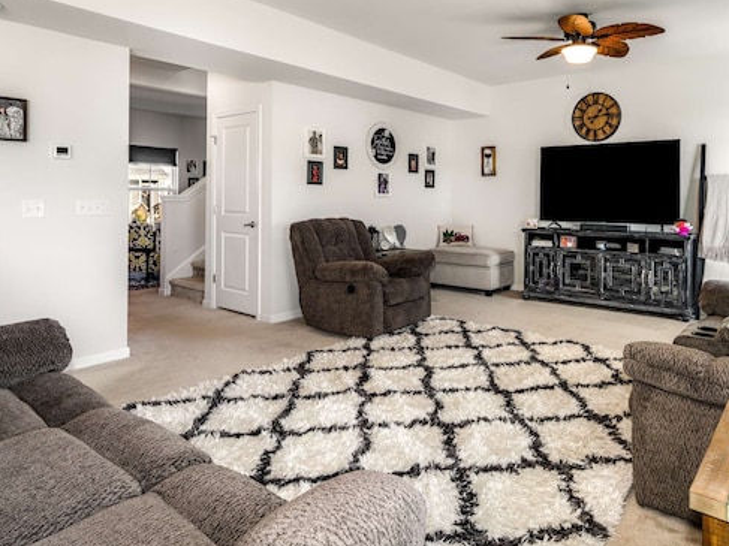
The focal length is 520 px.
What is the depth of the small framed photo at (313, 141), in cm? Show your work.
Edge pixels: (316, 128), (314, 158)
True size ~ 30.1 cm
Size in pixels = sqrt((316 - 314)**2 + (158 - 128)**2) = 30 px
Distance from the camera = focal length * true size / size in pixels = 520 * 30.1 / 30 = 521.7 cm
